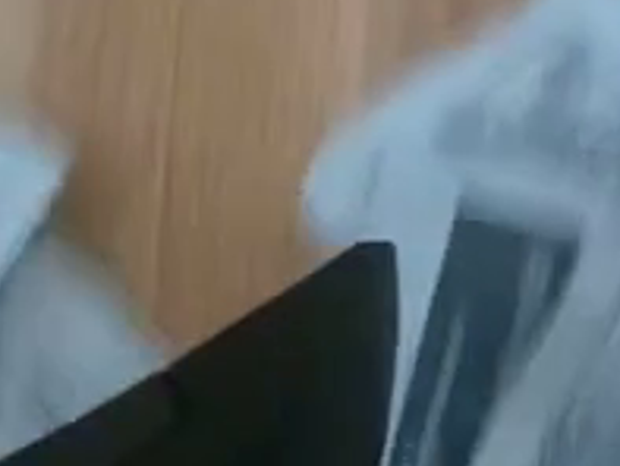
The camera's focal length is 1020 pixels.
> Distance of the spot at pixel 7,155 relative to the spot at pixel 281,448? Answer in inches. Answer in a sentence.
It comes to 2.9 inches.
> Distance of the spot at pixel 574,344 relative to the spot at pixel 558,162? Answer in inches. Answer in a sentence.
It comes to 0.9 inches.
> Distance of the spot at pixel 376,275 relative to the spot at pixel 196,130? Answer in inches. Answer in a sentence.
It comes to 1.9 inches.
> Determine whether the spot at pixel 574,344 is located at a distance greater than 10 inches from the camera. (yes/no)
No
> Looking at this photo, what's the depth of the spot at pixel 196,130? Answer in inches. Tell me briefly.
5.5 inches from the camera.
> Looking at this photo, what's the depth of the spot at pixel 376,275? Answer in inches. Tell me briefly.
Somewhere near 3.9 inches.
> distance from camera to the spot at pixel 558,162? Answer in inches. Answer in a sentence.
I'd estimate 5.1 inches.
